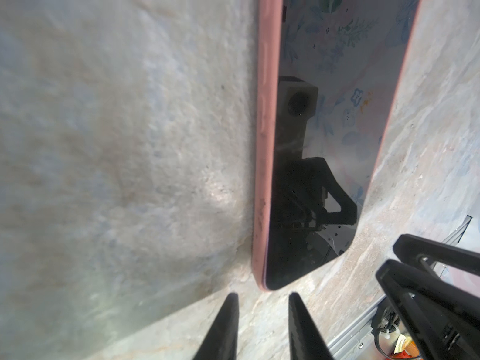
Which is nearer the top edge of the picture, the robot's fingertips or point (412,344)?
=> the robot's fingertips
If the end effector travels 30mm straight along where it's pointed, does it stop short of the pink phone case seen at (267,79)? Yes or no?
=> no
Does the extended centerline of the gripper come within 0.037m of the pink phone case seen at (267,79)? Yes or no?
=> no
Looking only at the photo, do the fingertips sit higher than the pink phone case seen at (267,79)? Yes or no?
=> no
